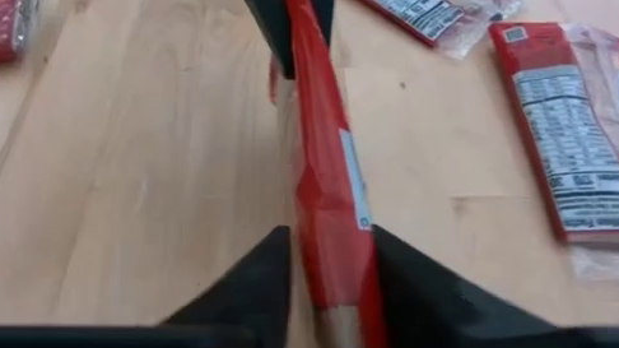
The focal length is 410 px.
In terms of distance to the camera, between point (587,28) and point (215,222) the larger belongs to point (587,28).
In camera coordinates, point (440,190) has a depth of 9 inches.
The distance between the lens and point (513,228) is 9 inches.
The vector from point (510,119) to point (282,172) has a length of 6 inches.
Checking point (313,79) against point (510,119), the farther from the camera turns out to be point (510,119).
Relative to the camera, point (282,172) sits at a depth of 9 inches.
